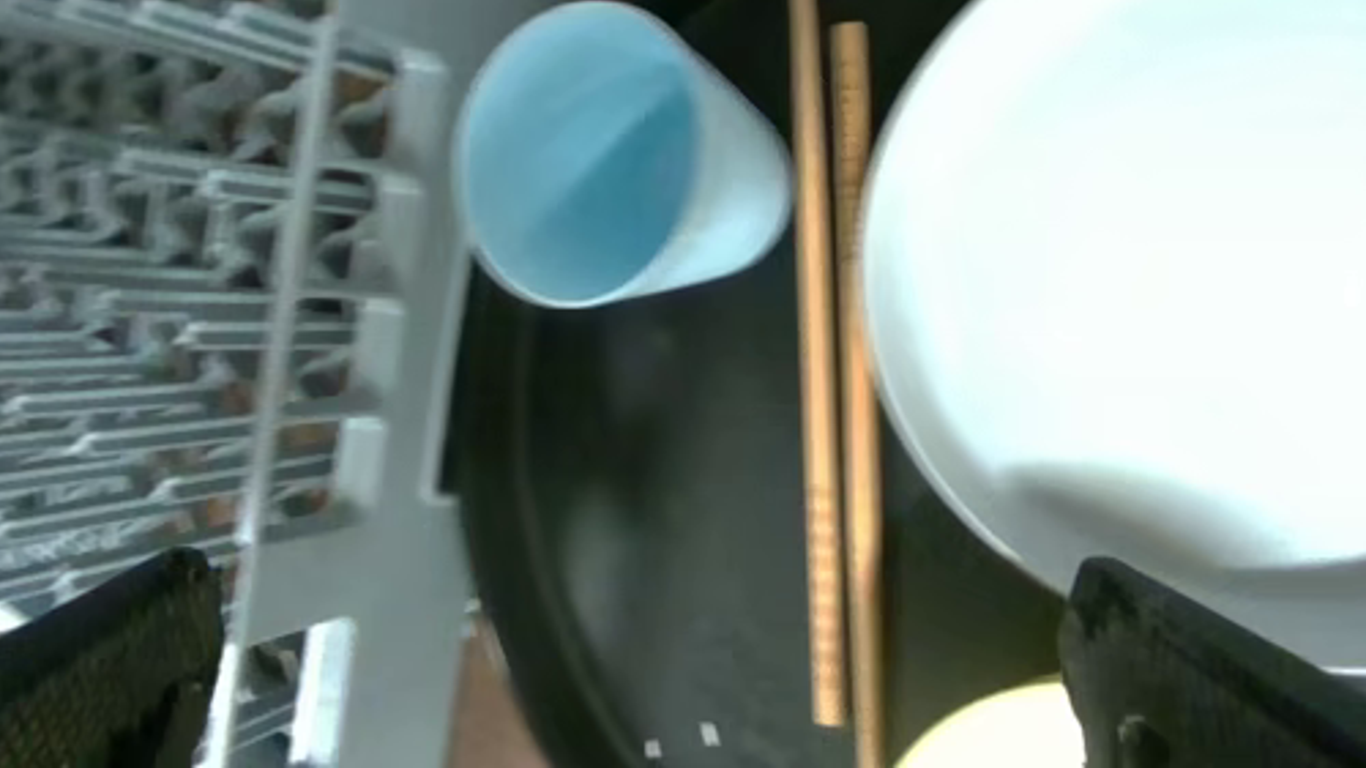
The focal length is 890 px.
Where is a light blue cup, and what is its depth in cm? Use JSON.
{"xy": [624, 165], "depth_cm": 27.5}
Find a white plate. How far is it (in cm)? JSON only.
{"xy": [1195, 206], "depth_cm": 23.0}
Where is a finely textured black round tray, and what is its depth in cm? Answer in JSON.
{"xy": [624, 416], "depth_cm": 31.5}
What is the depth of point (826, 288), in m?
0.279
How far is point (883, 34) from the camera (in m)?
0.274
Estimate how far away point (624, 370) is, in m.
0.315
